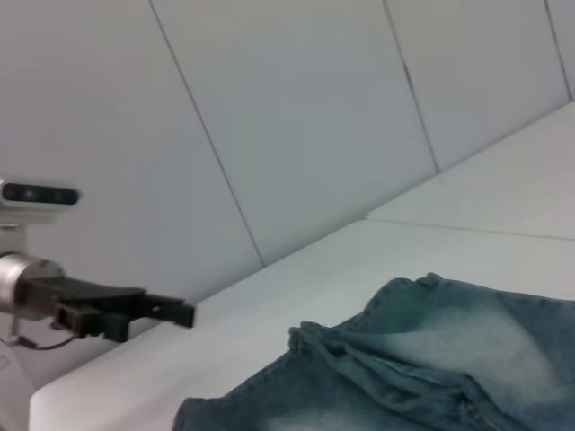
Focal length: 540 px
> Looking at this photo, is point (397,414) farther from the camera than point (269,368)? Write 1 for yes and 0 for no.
0
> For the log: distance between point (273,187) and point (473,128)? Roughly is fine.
Close to 43 centimetres.
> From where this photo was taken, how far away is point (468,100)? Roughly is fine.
Close to 106 centimetres.
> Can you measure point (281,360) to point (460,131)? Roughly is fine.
The distance is about 69 centimetres.
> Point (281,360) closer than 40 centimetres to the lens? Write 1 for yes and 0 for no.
0
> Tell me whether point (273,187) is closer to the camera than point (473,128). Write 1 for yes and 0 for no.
1
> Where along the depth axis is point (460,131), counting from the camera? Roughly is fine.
I'd say 106 centimetres.
